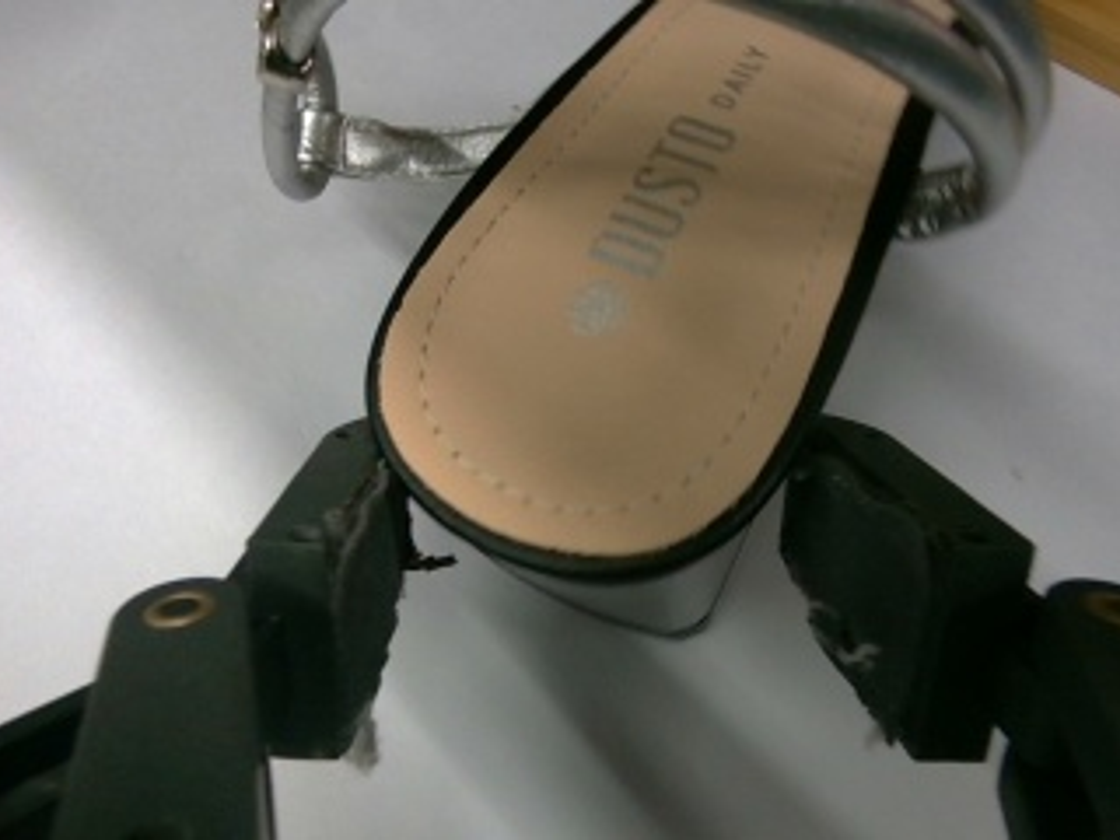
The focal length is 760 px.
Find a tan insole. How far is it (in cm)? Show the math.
Pixel: (600, 344)
Edges: (481, 200), (812, 366)
Apparent size = √((812 − 481)² + (366 − 200)²) = 370 px
Physical size ≈ 4.3 cm
Distance = focal length × physical size / apparent size = 760 × 4.3 / 370 = 8.8 cm
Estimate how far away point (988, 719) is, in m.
0.069
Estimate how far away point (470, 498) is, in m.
0.079
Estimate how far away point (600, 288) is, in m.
0.085
